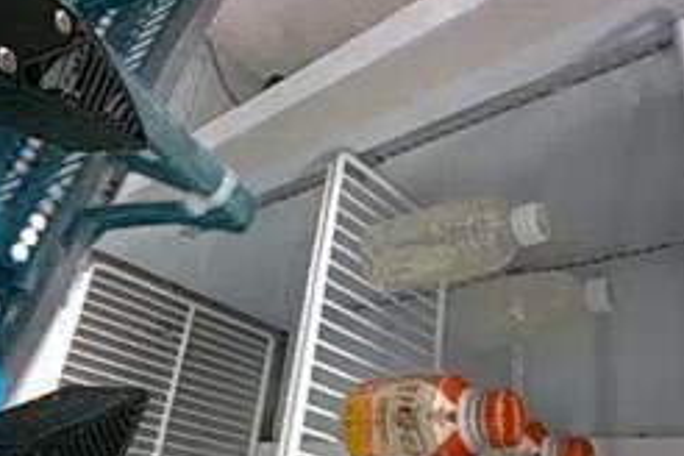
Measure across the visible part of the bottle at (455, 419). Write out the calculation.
True span ≈ 12.7 cm
Opposite edges: (346, 419), (521, 419)
Span in pixels = 521 - 346 = 175 px
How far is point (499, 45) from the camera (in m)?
0.41
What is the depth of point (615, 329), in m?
0.65
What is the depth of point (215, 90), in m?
1.44
